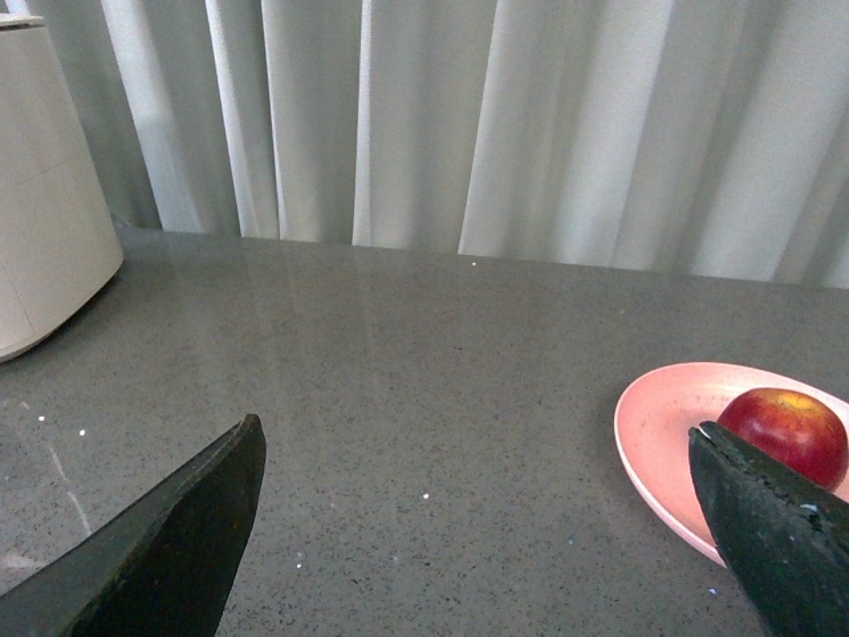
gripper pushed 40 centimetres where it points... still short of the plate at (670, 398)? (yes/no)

no

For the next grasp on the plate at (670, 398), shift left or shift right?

right

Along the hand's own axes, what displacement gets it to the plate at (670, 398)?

20.9 centimetres to the right, then 21.7 centimetres down, then 29.2 centimetres forward

